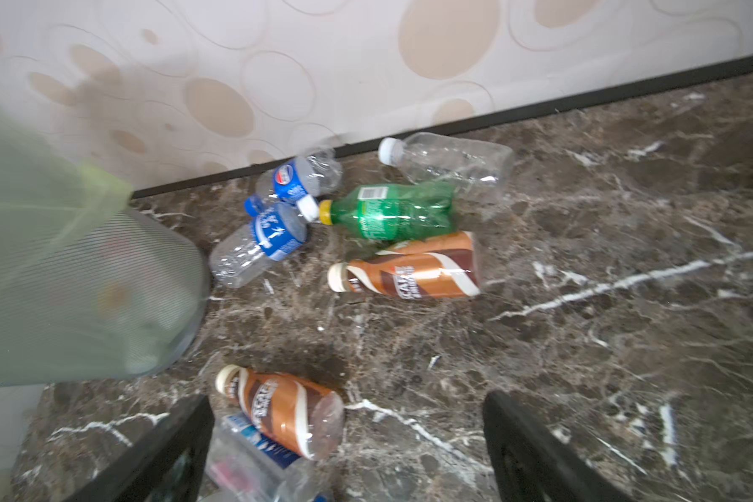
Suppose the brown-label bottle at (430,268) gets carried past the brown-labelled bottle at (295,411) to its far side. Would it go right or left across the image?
left

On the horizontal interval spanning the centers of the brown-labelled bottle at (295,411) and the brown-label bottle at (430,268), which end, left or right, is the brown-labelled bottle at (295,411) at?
left

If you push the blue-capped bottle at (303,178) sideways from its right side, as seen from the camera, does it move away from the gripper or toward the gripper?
away from the gripper

